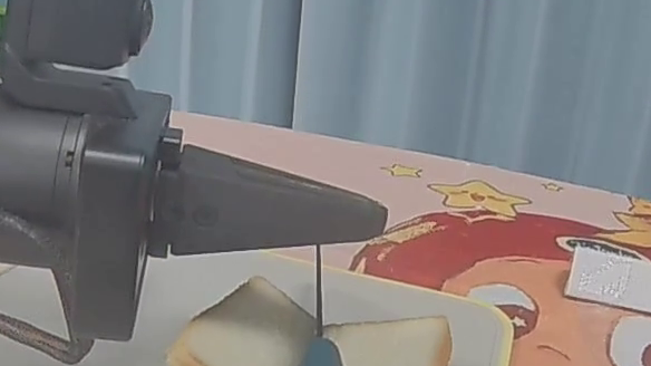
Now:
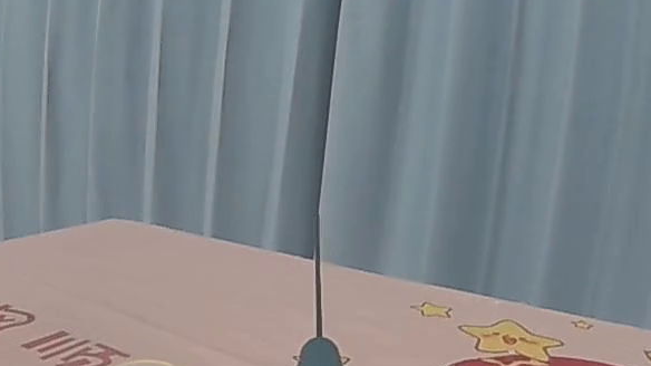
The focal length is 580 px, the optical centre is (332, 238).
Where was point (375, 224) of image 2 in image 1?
[353, 91]
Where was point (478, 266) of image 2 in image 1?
[458, 130]
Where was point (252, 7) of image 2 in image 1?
out of view
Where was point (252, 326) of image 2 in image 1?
hidden
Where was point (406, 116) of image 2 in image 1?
out of view
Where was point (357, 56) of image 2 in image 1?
out of view
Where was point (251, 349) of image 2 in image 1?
hidden
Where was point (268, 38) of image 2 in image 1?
out of view
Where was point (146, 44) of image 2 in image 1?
out of view
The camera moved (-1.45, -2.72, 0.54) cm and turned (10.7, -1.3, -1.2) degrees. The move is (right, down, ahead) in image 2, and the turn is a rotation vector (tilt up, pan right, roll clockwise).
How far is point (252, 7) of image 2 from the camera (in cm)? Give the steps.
In image 1: out of view, so can't triangulate
Estimated depth ~ 114.7 cm
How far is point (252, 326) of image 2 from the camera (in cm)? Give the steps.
In image 1: hidden, so can't triangulate
Estimated depth ~ 43.6 cm
